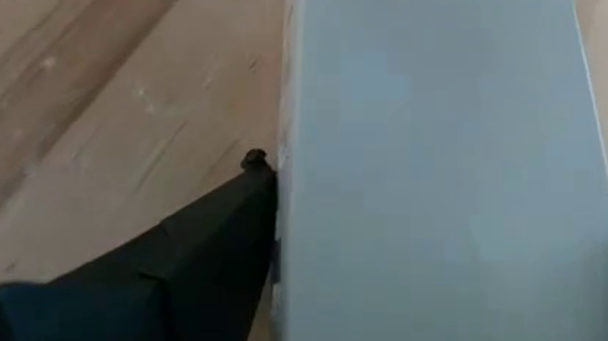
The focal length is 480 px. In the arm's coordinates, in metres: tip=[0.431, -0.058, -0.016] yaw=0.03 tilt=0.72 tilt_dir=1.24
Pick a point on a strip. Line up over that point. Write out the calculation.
Strip: pixel (437, 133)
Going straight down, the gripper lands at: (411, 191)
Offset right in the image ≈ -0.009 m (measured parallel to the ground, though from here the point appears right of the landing spot)
Offset up in the image ≈ 0.004 m
Image right, in the arm's axes = (cos(yaw), sin(yaw)) = (cos(0.03), sin(0.03)) = (1.000, 0.030)
Image up, in the arm's axes = (-sin(yaw), cos(yaw)) = (-0.030, 1.000)
Move = offset right * image right + offset up * image up = -0.009 * (1.000, 0.030) + 0.004 * (-0.030, 1.000) = (-0.009, 0.004) m
Goal = tip + move = (0.431, -0.058) + (-0.009, 0.004) = (0.422, -0.054) m
Length of the move = sqrt((-0.009)^2 + 0.004^2) = 0.010 m
Already lined up (within 0.02 m)? 0.010 < 0.02, so yes
